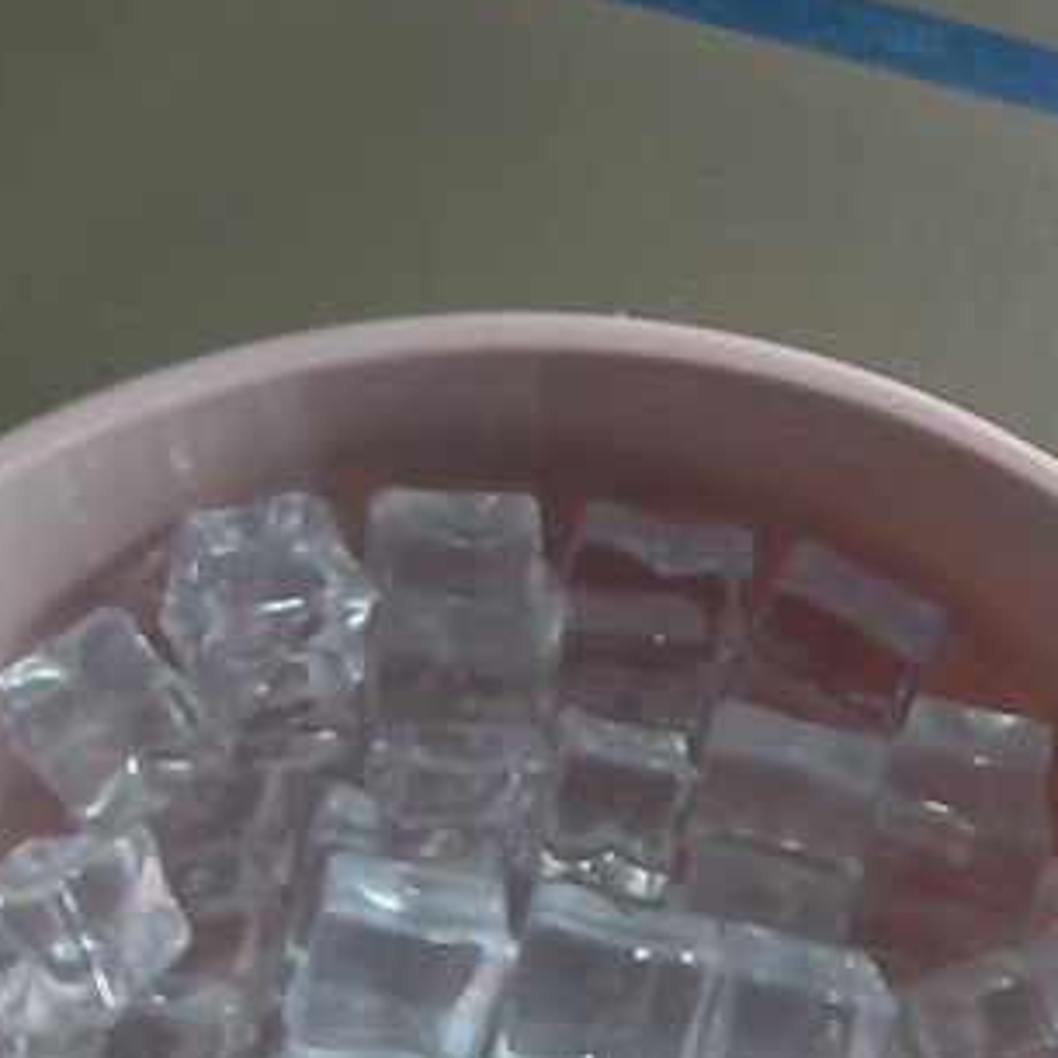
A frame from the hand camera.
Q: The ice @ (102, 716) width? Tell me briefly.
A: Approximately 0.020 m.
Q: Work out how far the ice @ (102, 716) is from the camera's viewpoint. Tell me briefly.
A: It's roughly 0.190 m from the lens.
